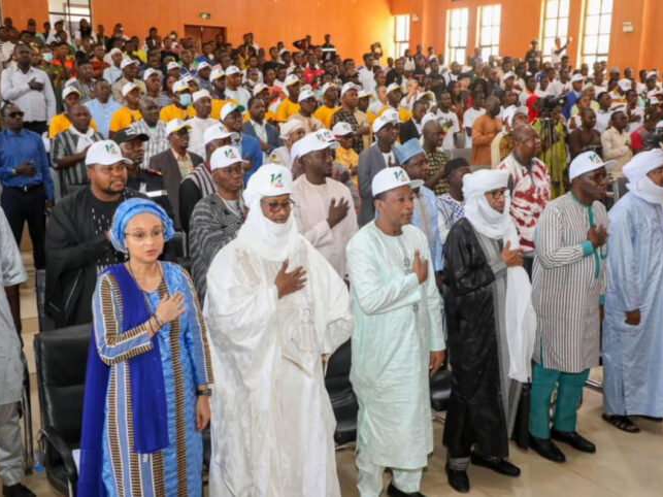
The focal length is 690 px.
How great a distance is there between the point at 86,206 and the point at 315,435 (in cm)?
192

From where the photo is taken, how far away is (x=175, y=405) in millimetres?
3025

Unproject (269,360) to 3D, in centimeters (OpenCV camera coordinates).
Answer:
(-29, 52, 326)

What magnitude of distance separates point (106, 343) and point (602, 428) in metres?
3.75

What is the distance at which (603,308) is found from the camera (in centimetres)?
489

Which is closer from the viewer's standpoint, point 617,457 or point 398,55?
point 617,457

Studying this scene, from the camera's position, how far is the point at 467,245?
404cm

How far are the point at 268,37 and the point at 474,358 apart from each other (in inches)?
932

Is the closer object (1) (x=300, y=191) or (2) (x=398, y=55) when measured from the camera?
(1) (x=300, y=191)

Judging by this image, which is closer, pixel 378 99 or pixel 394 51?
pixel 378 99

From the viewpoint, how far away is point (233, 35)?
83.0 feet

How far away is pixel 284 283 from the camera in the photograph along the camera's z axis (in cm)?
328

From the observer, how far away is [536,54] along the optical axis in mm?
20792

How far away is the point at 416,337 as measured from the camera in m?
3.77

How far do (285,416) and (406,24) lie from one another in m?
27.6

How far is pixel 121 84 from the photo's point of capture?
11.0 metres

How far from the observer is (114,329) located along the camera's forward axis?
9.40 ft

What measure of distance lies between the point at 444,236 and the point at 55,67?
936 centimetres

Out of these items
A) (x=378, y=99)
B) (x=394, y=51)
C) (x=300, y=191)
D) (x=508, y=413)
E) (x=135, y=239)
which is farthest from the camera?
(x=394, y=51)

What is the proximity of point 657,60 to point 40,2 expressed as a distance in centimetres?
1867

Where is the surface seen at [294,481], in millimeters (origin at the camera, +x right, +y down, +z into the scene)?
(-179, 1124, 3358)

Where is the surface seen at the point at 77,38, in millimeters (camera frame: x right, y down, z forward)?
(-6925, -5730, 19032)

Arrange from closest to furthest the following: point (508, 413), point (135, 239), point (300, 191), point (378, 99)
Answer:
point (135, 239)
point (508, 413)
point (300, 191)
point (378, 99)
